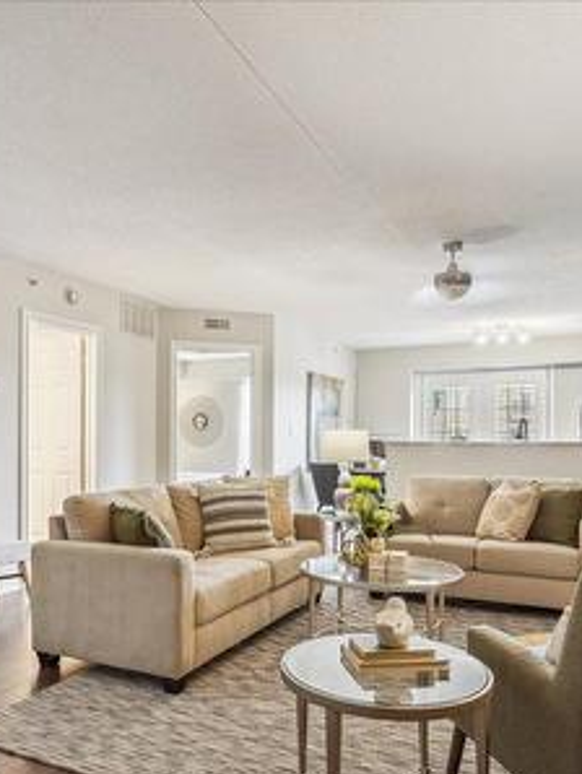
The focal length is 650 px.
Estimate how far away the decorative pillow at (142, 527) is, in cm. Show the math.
Opposite edges: (110, 530), (172, 536)
True size ≈ 31.8 cm
Apparent size = √((172 − 110)² + (536 − 530)²) = 62 px
Distance = focal length × true size ÷ apparent size = 650 × 31.8 ÷ 62 = 333.4 cm
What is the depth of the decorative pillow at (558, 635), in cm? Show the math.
Opposite edges: (566, 606), (551, 665)
True size ≈ 17.7 cm
Apparent size = √((566 − 551)² + (665 − 606)²) = 61 px
Distance = focal length × true size ÷ apparent size = 650 × 17.7 ÷ 61 = 188.6 cm
